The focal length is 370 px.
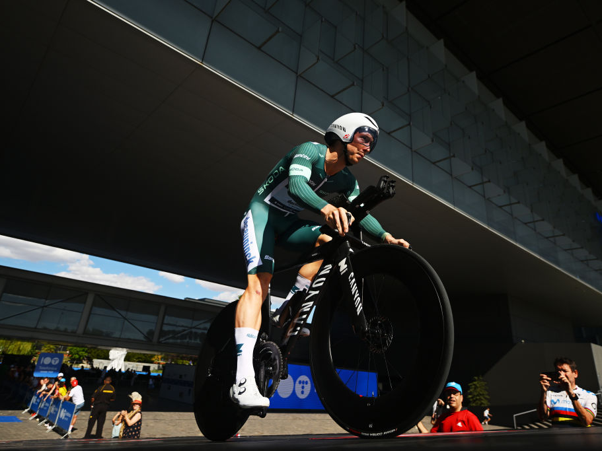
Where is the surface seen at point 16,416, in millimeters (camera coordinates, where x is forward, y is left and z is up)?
(11451, 8833, -5945)

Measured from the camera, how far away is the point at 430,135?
372 inches

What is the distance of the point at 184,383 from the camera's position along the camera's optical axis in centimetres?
1835

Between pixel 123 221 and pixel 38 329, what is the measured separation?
1338 centimetres

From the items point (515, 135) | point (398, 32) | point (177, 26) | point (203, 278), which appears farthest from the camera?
point (203, 278)

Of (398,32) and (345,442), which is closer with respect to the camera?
(345,442)

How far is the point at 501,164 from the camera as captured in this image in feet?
38.5

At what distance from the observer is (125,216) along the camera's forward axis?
486 inches

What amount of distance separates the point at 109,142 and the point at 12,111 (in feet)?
5.91

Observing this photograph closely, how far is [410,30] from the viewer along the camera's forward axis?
31.7 feet

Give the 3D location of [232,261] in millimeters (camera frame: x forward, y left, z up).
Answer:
(16513, 3096, -1608)

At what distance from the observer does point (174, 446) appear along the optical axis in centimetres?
162

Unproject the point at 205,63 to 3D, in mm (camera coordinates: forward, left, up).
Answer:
(5755, 1493, 2554)

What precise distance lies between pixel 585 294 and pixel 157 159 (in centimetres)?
1995

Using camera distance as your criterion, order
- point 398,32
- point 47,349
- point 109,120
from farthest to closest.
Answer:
point 47,349 > point 398,32 > point 109,120

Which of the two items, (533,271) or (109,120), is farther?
(533,271)

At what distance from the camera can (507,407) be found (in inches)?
640

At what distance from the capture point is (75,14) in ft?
16.7

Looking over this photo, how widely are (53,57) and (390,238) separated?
6.62 meters

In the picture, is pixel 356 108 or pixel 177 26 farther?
pixel 356 108

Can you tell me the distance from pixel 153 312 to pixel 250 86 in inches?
881

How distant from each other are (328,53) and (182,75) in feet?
9.76

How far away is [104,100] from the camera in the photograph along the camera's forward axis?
22.6 feet
